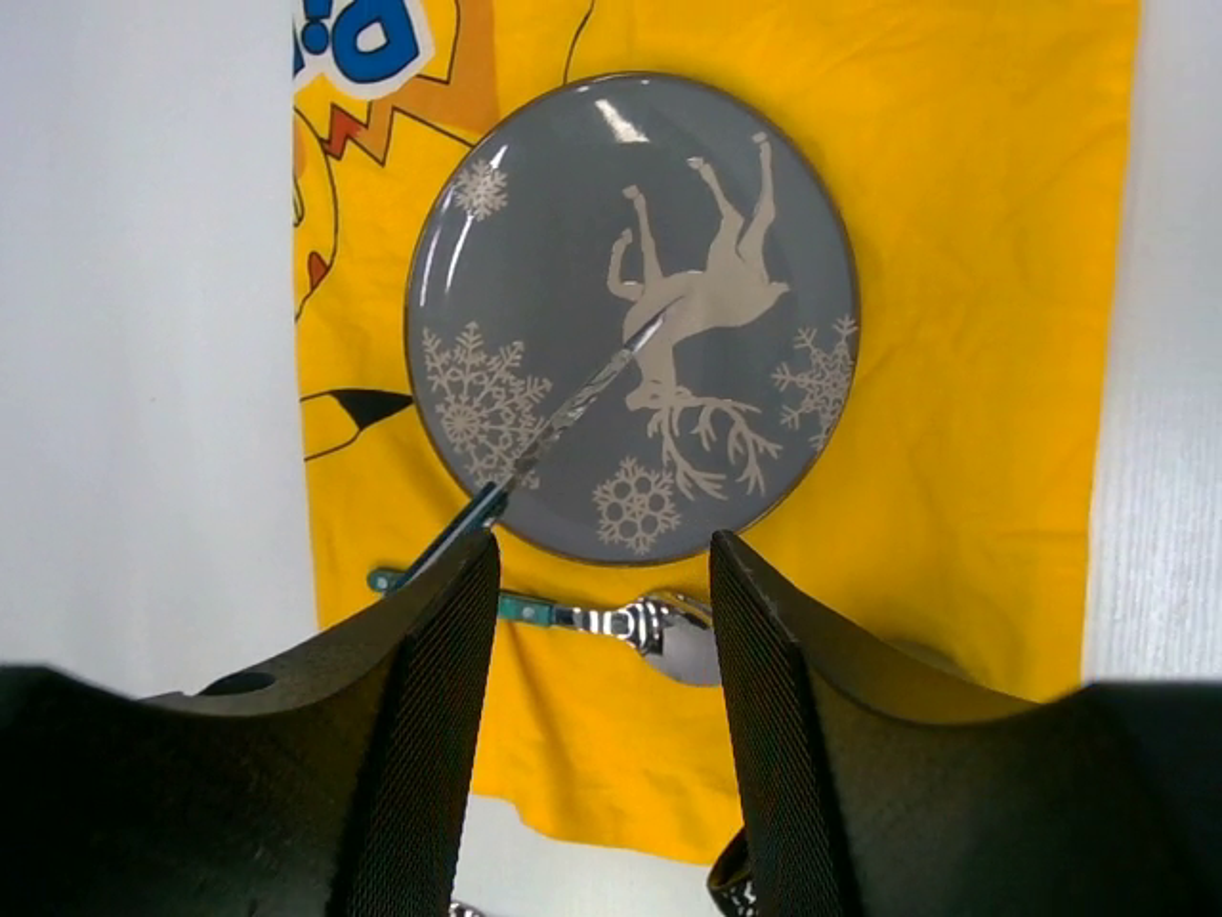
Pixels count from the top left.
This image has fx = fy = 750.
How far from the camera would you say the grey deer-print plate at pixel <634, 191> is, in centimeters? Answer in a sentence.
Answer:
Looking through the camera, the grey deer-print plate at pixel <634, 191> is about 32.9 cm away.
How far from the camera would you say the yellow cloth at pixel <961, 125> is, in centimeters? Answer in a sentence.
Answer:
Looking through the camera, the yellow cloth at pixel <961, 125> is about 27.8 cm away.
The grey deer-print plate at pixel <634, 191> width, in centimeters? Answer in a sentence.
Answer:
Edge to edge, the grey deer-print plate at pixel <634, 191> spans 20.9 cm.
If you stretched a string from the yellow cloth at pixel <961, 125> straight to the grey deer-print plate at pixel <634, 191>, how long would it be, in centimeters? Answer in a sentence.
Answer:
distance from the yellow cloth at pixel <961, 125> to the grey deer-print plate at pixel <634, 191> is roughly 13.2 cm
